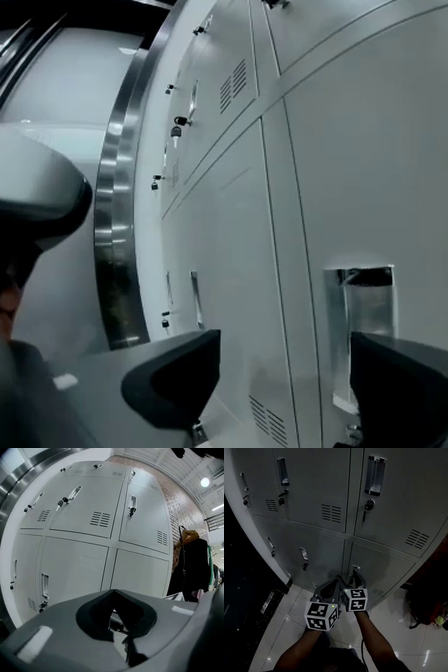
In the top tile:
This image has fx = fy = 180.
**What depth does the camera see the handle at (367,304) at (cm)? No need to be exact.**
7 centimeters, roughly.

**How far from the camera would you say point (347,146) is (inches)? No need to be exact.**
About 3 inches from the camera.

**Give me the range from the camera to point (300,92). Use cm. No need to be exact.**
12 centimeters or so.

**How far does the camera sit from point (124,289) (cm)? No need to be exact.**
I'd say 58 centimeters.

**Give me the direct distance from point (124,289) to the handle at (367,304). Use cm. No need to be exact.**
approx 67 centimeters

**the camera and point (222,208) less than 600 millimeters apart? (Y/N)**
Y

